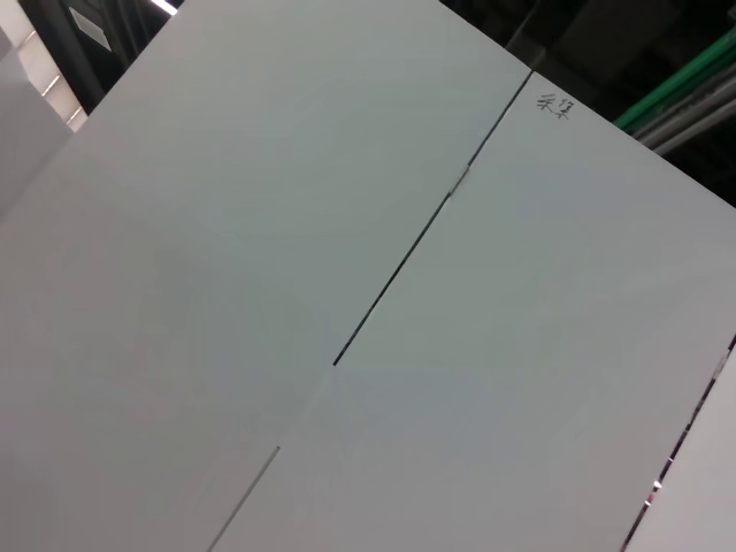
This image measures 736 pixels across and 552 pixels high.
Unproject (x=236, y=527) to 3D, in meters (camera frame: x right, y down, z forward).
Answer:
(-0.148, 0.265, 0.743)

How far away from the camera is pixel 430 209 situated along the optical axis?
81.1 cm

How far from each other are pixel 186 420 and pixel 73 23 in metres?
5.359

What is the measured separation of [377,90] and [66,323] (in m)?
0.436

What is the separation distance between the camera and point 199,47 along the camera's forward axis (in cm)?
80.9

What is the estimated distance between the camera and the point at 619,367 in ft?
2.652

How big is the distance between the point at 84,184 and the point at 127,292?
130 mm

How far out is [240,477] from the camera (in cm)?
75.0

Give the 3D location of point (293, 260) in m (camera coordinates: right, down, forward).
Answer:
(-0.093, -0.020, 0.787)

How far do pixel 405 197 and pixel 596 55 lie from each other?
1.937 m

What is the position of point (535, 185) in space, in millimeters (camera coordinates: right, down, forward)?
(189, -109, 828)

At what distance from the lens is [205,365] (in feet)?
2.499

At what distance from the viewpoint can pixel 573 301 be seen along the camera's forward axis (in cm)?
81.4

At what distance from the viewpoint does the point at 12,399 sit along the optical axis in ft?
2.416

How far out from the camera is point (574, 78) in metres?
2.625

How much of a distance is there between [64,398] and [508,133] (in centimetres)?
57.9

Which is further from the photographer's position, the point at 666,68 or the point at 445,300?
the point at 666,68

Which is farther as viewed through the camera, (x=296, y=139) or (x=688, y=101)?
(x=688, y=101)

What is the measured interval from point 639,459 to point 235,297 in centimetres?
49.2

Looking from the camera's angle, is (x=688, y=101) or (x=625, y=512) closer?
(x=625, y=512)

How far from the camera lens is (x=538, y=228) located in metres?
0.821
